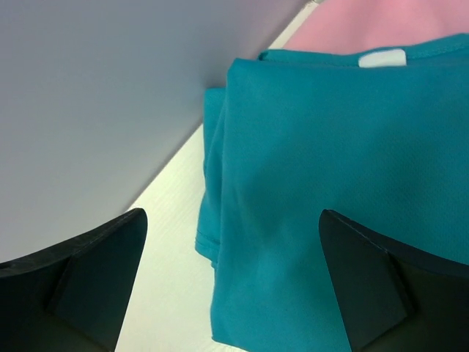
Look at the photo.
Q1. Along the gripper's forward direction, how far do the fingertips have left to the pale pink t-shirt at (381, 22) (centimeters)? Answer in JSON.
A1. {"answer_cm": 11.0}

Q2. What lateral offset do the fingertips have to make up to be aligned with the pale pink t-shirt at (381, 22) (centimeters)? Answer in JSON. Count right as positive.
A2. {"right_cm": 9.8}

